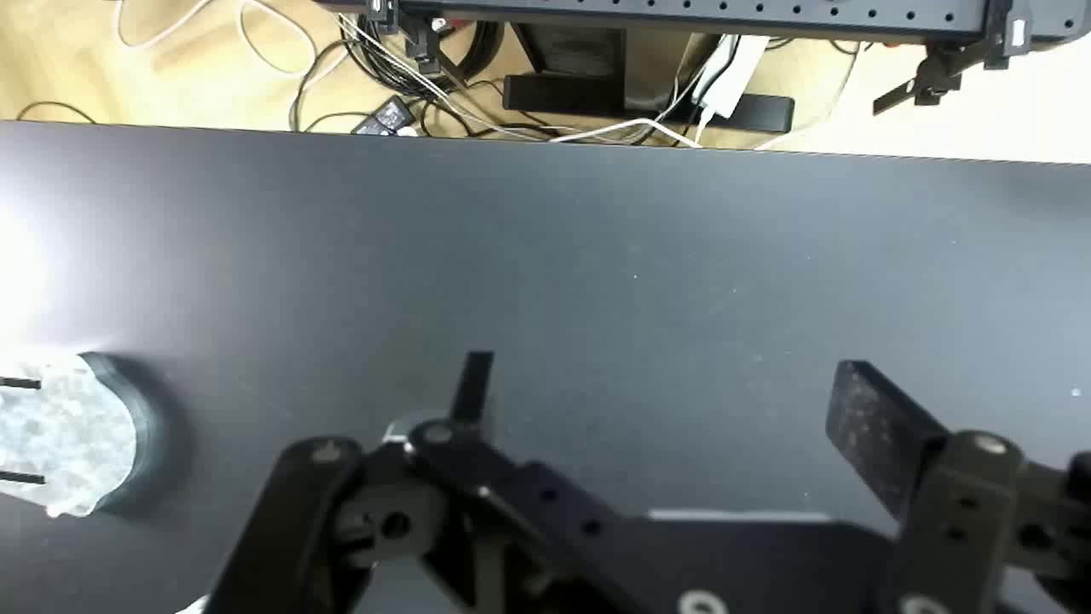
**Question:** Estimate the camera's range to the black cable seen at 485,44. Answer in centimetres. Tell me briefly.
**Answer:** Roughly 149.0 cm from the viewpoint.

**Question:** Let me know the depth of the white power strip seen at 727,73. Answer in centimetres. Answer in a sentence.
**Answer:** I'd estimate 136.7 cm.

